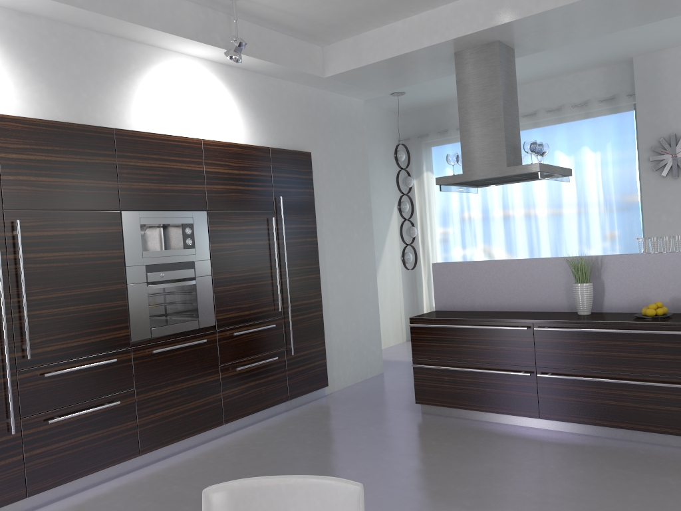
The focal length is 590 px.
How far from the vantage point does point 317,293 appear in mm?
5979

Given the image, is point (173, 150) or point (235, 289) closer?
point (173, 150)

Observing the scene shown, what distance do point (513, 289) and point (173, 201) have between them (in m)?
2.93

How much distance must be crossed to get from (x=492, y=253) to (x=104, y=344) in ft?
18.7

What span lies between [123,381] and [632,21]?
4927 mm

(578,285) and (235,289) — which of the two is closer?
(578,285)

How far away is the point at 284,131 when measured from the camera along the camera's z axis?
19.0ft

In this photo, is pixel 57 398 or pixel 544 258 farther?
pixel 544 258

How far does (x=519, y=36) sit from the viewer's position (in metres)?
5.06

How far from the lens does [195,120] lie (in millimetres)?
4941

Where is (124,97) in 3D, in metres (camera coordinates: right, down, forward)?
(-1.62, -1.18, 4.42)

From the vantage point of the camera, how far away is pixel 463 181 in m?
5.37

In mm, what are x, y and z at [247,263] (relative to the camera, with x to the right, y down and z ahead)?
(-825, 68, 5244)

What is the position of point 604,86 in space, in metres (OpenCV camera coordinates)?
(3.28, -2.10, 7.34)

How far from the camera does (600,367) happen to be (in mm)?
4225

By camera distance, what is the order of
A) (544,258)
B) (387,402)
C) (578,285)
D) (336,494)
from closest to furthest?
(336,494)
(578,285)
(544,258)
(387,402)

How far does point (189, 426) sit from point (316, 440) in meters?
1.01

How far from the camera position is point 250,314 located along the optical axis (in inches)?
206

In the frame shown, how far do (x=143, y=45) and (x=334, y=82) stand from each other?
81.8 inches

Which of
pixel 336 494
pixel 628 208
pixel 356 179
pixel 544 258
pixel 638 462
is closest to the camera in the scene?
pixel 336 494

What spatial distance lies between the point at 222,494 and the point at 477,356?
10.9ft

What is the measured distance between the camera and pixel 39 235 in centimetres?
382

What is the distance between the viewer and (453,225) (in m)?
8.65
